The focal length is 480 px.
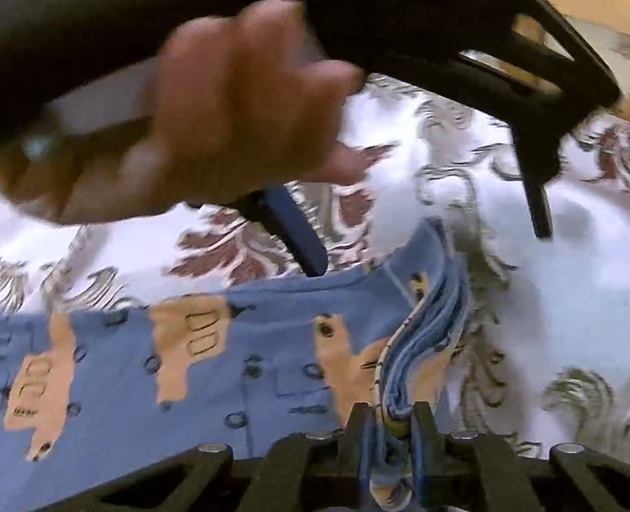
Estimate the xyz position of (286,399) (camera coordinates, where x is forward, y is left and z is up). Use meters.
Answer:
(0.210, 0.014, -0.063)

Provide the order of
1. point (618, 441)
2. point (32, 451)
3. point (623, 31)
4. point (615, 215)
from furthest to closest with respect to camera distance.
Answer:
point (623, 31)
point (32, 451)
point (615, 215)
point (618, 441)

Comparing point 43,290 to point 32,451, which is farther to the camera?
point 43,290

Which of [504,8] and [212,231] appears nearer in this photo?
[504,8]

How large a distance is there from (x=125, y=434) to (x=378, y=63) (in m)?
0.187

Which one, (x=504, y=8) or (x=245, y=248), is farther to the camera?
(x=245, y=248)

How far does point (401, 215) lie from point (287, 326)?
83 mm

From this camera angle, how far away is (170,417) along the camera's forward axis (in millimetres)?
208

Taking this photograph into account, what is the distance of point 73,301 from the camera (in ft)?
0.947

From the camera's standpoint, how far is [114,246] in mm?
331

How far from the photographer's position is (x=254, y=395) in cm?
21.3

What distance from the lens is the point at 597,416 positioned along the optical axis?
0.135m

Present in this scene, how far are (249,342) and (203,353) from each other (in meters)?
0.024

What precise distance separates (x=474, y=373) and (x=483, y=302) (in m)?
0.035

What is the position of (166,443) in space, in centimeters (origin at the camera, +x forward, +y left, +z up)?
(19.6, 6.8, -8.0)

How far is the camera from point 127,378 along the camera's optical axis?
233 mm

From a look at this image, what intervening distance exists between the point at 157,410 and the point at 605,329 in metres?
0.195

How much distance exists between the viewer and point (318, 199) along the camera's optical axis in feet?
1.002

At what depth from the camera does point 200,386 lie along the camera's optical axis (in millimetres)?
221

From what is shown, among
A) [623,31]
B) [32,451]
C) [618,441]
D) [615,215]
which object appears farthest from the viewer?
[623,31]

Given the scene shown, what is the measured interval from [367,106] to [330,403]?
26.0cm

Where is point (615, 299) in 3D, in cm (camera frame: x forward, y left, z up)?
(15.3, -10.9, -1.4)

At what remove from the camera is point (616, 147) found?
214 millimetres
